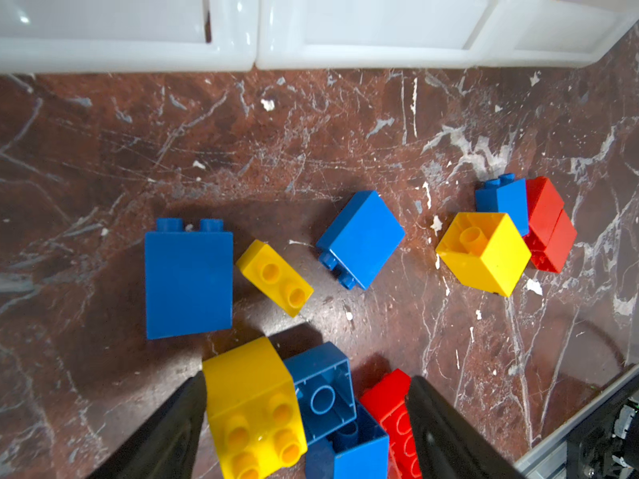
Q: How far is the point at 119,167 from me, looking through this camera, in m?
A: About 0.101 m
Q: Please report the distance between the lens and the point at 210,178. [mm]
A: About 117 mm
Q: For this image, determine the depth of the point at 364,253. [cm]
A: About 13.9 cm
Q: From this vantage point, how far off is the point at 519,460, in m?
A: About 0.258 m
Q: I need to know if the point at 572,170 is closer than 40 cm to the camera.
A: Yes
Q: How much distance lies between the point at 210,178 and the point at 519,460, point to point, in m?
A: About 0.347 m
